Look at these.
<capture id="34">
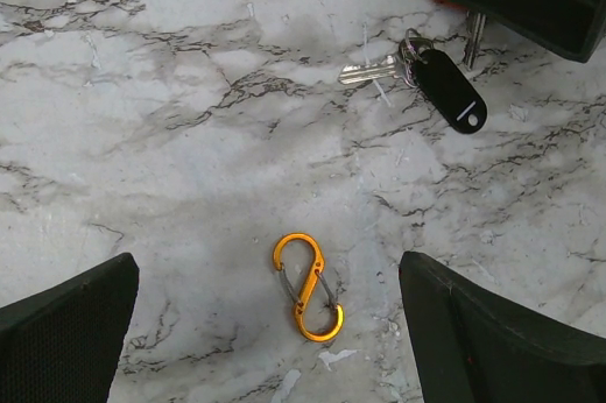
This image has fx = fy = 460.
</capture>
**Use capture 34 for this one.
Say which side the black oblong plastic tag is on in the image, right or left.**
right

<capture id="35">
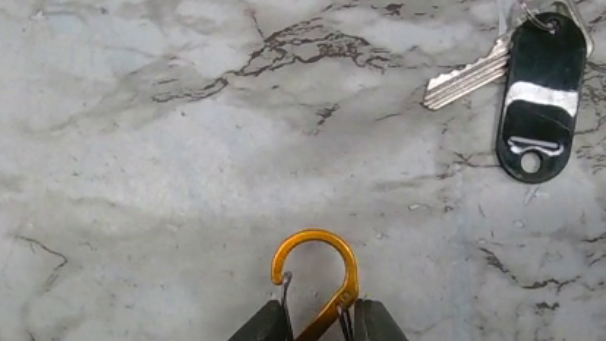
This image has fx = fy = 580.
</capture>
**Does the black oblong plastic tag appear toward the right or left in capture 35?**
right

